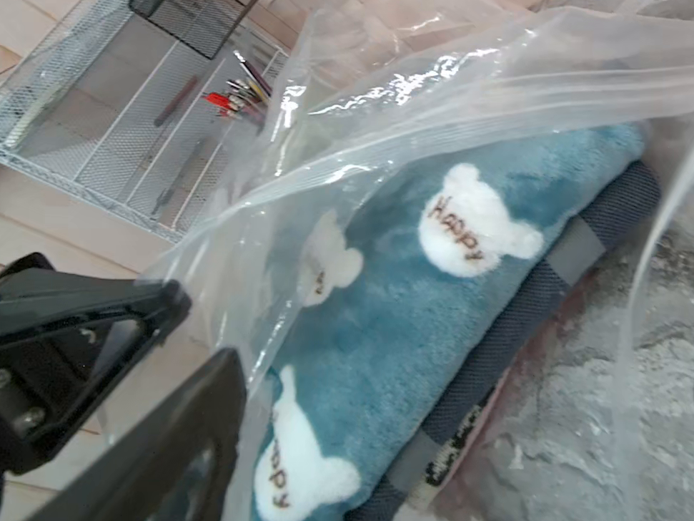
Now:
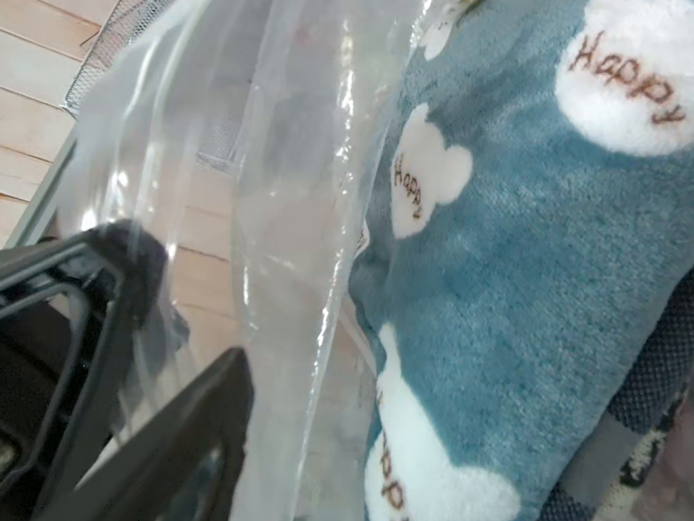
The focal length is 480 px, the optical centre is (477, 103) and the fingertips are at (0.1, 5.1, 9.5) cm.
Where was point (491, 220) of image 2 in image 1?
[368, 302]
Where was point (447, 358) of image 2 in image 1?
[328, 388]
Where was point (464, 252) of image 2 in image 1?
[349, 321]
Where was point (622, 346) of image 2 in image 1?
[433, 385]
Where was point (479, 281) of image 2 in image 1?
[355, 341]
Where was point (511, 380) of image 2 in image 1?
[366, 403]
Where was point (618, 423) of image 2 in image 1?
[427, 436]
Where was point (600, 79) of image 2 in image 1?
[443, 227]
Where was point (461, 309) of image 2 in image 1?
[341, 358]
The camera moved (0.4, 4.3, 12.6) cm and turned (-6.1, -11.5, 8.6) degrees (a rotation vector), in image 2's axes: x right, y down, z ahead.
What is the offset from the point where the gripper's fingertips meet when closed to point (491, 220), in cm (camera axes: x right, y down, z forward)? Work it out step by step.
In image 1: (368, 302)
Lens distortion: small, but non-square pixels can throw off triangulation
Estimated depth ≈ 17.3 cm
Right of the camera ≈ 0.5 cm
Down from the camera ≈ 3.9 cm
From the fingertips = (right, down, depth) - fingertips = (0.5, 3.9, 17.3) - (0.1, 5.1, 9.5) = (0.4, -1.2, 7.8) cm
Between the fingers? no
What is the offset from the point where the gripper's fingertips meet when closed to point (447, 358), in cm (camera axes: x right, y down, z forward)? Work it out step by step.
In image 1: (328, 388)
Lens distortion: small, but non-square pixels can throw off triangulation
Estimated depth ≈ 16.7 cm
Right of the camera ≈ -1.1 cm
Down from the camera ≈ 8.3 cm
From the fingertips = (right, down, depth) - fingertips = (-1.1, 8.3, 16.7) - (0.1, 5.1, 9.5) = (-1.2, 3.2, 7.2) cm
Between the fingers? no
